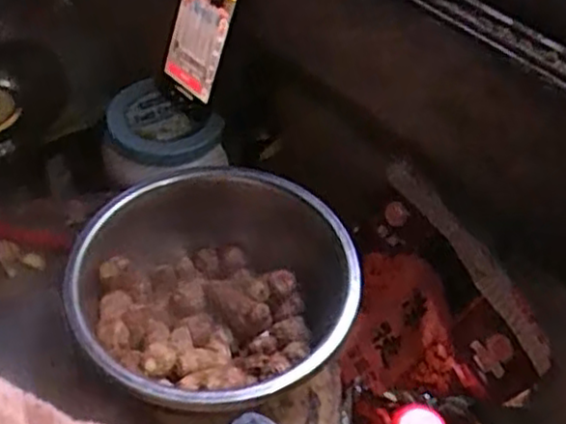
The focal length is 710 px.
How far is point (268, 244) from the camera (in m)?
0.492
